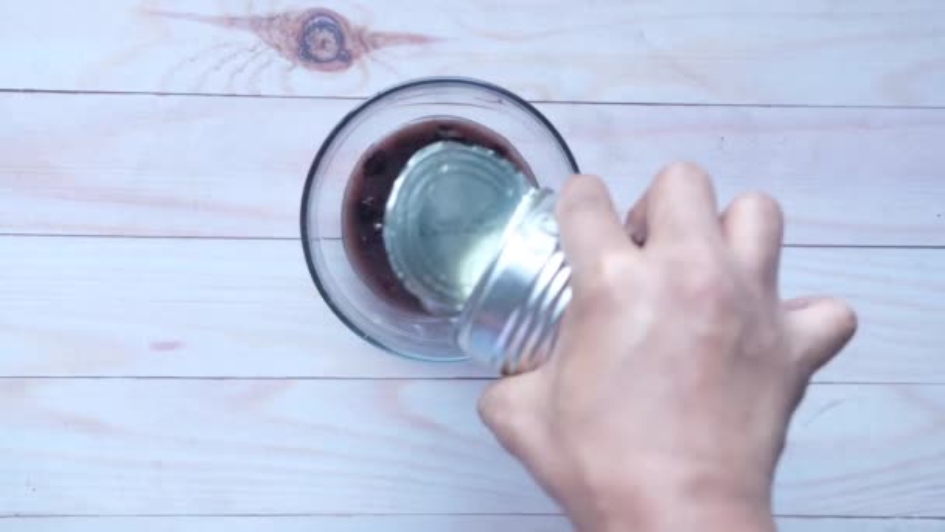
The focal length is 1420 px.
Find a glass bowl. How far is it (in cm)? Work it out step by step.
Pixel: (348, 159)
Endpoints: (336, 311), (485, 84)
Apparent size = sqrt((485 - 336)^2 + (311 - 84)^2) = 272 px
Real size ≈ 16.0 cm
Distance = focal length * real size / apparent size = 1420 * 16.0 / 272 = 83.5 cm
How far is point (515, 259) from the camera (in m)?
0.690
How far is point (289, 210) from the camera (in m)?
0.861
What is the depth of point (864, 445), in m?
0.886
